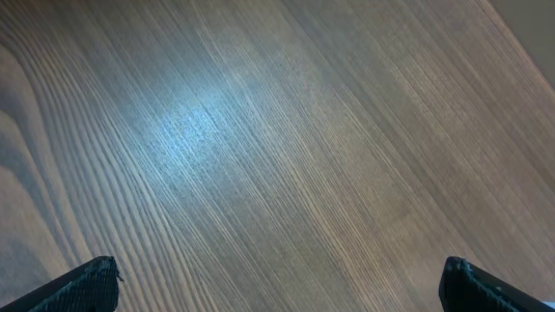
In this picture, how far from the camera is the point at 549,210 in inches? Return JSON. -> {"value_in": 15.6}
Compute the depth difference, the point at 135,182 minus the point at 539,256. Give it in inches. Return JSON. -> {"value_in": -2.2}
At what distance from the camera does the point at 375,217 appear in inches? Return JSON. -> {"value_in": 14.0}
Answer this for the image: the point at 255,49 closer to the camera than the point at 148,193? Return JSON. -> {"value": false}
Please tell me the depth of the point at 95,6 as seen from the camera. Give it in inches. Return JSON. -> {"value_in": 14.1}
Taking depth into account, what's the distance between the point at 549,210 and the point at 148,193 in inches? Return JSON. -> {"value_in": 18.0}
